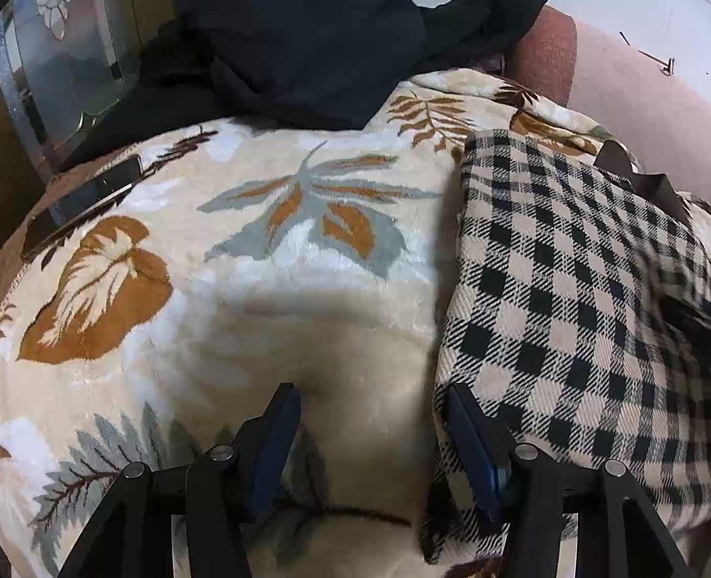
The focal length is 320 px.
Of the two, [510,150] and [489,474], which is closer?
[489,474]

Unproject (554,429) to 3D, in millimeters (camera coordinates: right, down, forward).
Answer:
(82, 57, 103)

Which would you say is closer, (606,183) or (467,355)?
(467,355)

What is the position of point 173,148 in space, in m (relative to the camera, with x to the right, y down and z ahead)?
(-0.199, -0.155, 0.282)

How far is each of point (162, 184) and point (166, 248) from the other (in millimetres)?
94

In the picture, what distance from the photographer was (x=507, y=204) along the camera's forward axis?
0.544 feet

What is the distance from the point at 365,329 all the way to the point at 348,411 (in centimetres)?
3.5

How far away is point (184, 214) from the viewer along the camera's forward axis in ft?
0.686

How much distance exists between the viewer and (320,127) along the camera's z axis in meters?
0.279

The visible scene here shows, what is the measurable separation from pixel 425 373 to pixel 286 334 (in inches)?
2.55

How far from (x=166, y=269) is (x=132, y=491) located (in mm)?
146

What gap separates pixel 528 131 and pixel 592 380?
328mm

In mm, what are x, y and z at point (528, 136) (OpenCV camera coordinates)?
(205, -189, 312)

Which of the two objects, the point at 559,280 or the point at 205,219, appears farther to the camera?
the point at 205,219

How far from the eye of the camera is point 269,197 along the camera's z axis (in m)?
0.210

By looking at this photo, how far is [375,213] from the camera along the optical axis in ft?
0.637

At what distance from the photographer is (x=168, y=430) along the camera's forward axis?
11.7 cm

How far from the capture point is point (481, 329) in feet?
0.415

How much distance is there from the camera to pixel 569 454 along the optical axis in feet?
0.321

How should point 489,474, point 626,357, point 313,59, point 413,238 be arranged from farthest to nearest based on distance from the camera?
point 313,59 > point 413,238 > point 626,357 > point 489,474

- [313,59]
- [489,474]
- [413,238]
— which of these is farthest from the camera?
[313,59]

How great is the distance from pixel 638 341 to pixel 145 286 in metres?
0.288

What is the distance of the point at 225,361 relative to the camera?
14.4 cm
